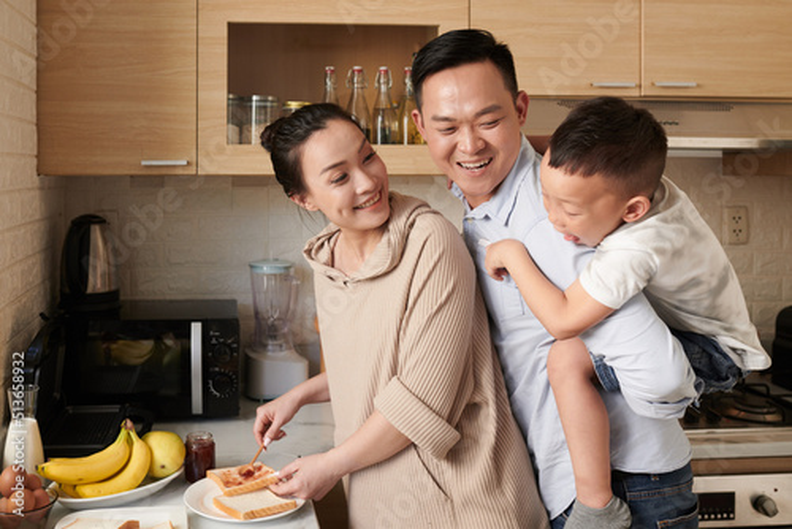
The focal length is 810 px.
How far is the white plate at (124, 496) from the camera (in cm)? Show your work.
Edge pixels: (50, 487), (182, 471)
Physical size: about 27.1 cm
Size in pixels = sqrt((182 - 50)^2 + (487 - 471)^2) = 133 px
Distance from the camera = focal length * physical size / size in pixels = 810 * 27.1 / 133 = 165.0 cm
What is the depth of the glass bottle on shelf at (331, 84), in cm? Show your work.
Edge pixels: (327, 65), (331, 103)
Physical size: about 11.4 cm
Size in pixels = sqrt((331 - 327)^2 + (103 - 65)^2) = 38 px
Distance from the camera = focal length * physical size / size in pixels = 810 * 11.4 / 38 = 243.0 cm
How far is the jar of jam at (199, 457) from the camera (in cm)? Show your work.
Edge pixels: (195, 431), (195, 482)
Physical size: about 11.1 cm
Size in pixels = 482 - 431 = 51 px
Distance from the camera = focal length * physical size / size in pixels = 810 * 11.1 / 51 = 176.3 cm
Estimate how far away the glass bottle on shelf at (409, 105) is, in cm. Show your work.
Edge pixels: (405, 66), (418, 144)
Physical size: about 23.3 cm
Size in pixels = sqrt((418 - 405)^2 + (144 - 66)^2) = 79 px
Distance from the camera = focal length * physical size / size in pixels = 810 * 23.3 / 79 = 238.9 cm
